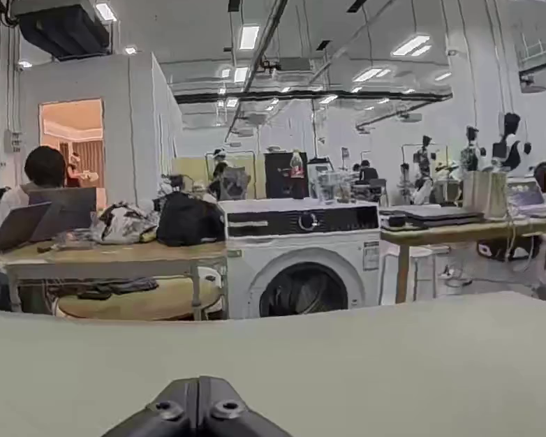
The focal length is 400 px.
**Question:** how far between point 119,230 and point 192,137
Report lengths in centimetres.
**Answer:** Just about 710 cm.

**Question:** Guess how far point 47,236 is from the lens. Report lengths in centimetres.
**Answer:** 141 cm or so.

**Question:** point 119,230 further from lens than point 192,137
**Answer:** No

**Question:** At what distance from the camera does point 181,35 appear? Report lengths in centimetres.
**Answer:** It's 785 cm away.

